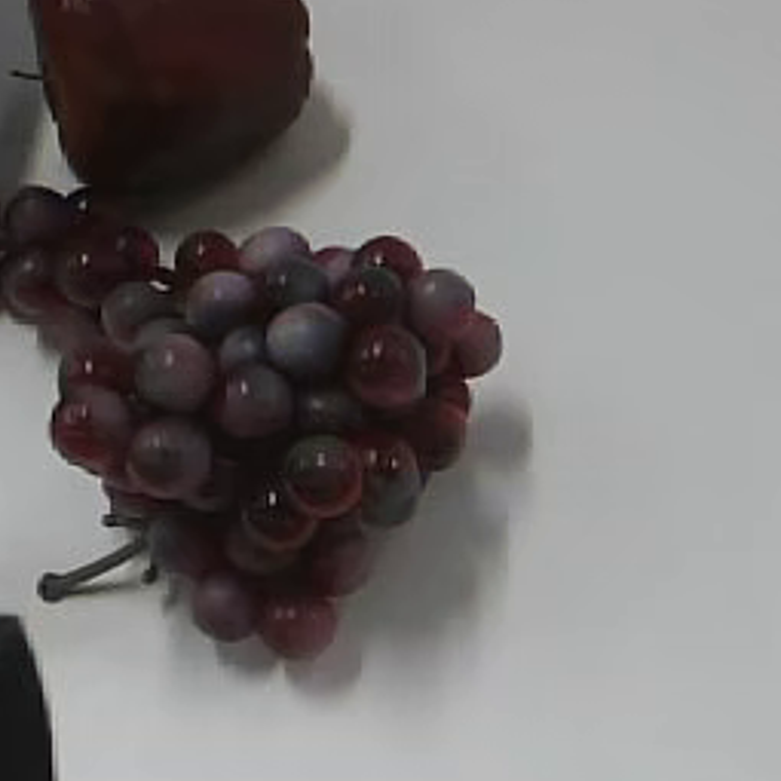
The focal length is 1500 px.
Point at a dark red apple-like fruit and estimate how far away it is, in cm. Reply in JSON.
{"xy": [169, 53], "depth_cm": 43.4}
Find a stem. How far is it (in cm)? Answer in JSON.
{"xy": [96, 571], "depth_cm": 38.7}
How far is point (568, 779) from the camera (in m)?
0.352
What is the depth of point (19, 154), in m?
0.489
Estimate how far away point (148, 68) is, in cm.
43.2
